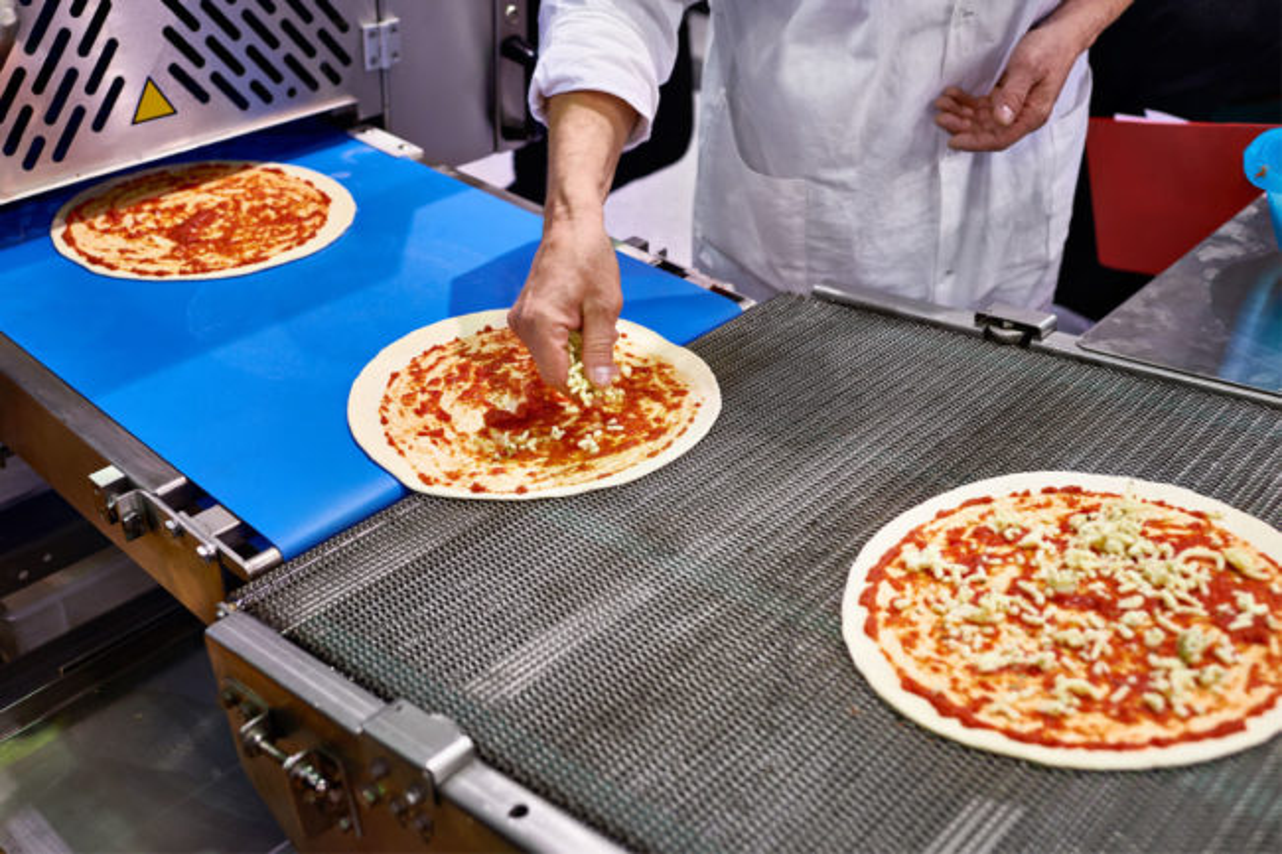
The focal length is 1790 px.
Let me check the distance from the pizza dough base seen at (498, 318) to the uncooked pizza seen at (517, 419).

0.14 meters

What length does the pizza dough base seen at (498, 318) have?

0.29 meters

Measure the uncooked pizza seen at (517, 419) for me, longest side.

0.29 meters

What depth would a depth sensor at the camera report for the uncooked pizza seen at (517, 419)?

1.40 meters

